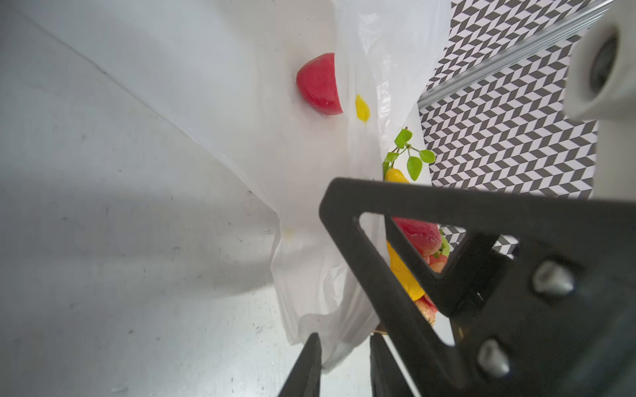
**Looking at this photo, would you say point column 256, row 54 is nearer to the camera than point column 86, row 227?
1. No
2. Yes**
1.

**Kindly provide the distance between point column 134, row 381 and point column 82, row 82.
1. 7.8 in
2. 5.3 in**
2.

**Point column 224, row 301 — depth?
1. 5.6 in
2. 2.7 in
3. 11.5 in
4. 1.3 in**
1.

